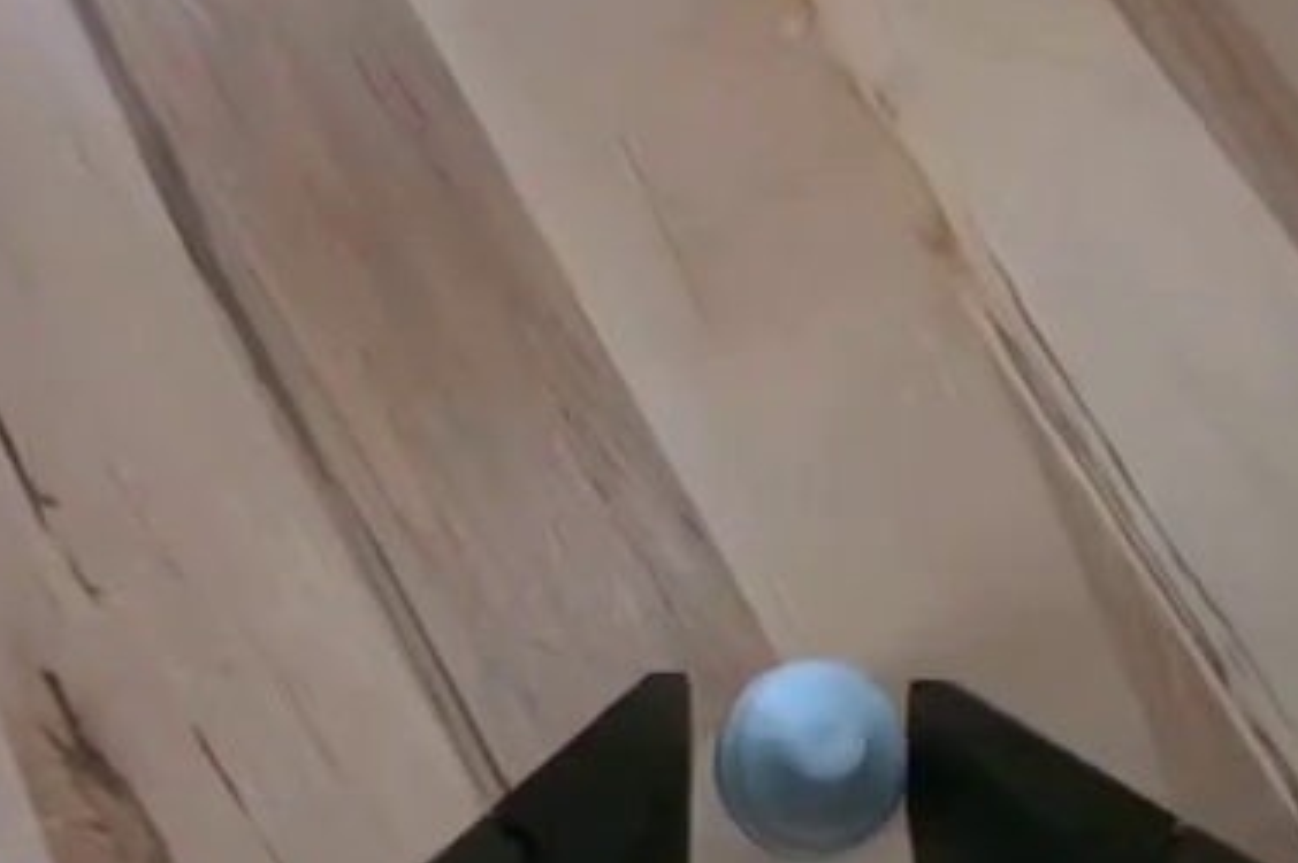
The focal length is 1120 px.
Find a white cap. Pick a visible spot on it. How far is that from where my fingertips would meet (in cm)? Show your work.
Where the fingertips would meet: at (820, 737), depth ≈ 11.0 cm
White cap: at (812, 754), depth ≈ 9.3 cm
Forward = object depth - fingertip depth = 9.3 - 11.0 = -1.7 cm
Right of the fingertips ≈ -0.2 cm
Down from the fingertips ≈ -0.1 cm
Straight-line distance = √(forward² + right² + down²) = √((-1.7)² + (-0.2)² + (-0.1)²) = 1.7 cm
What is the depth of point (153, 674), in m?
0.14
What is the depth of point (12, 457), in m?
0.15
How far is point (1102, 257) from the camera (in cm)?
15.0
